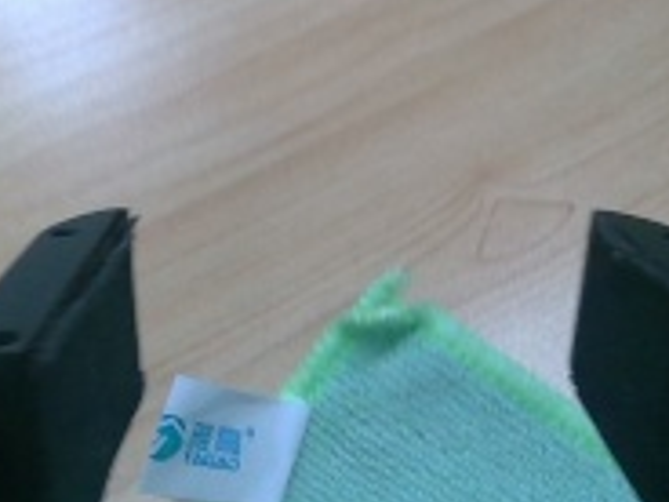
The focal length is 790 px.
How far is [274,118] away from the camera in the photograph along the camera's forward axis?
8.42 inches

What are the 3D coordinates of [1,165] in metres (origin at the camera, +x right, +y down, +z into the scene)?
(-0.084, -0.022, 0.198)

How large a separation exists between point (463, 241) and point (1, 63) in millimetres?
136

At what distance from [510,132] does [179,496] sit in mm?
129

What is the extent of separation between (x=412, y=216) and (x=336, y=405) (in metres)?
0.055

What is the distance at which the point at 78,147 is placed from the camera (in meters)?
0.203

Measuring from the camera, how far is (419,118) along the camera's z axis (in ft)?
0.713

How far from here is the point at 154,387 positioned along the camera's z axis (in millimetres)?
166

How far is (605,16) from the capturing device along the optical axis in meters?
0.248

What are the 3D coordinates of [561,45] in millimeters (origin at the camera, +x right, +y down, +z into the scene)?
(67, -61, 239)

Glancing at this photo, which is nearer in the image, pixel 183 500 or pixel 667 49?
pixel 183 500

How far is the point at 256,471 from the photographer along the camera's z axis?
156 millimetres

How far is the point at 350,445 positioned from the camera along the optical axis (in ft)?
0.530

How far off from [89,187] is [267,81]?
0.192 feet

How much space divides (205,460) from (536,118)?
130 mm

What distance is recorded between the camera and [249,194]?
0.651 ft

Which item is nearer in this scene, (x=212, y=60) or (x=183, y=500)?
(x=183, y=500)

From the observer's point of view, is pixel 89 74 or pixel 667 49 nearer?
pixel 89 74

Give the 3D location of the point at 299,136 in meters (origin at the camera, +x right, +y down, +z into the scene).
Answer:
(-0.009, -0.030, 0.211)

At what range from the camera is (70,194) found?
0.194 m

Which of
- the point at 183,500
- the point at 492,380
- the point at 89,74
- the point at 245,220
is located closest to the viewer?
the point at 183,500

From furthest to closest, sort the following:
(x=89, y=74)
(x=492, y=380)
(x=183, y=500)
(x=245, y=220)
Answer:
(x=89, y=74)
(x=245, y=220)
(x=492, y=380)
(x=183, y=500)

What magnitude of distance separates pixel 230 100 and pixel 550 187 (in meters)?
0.088
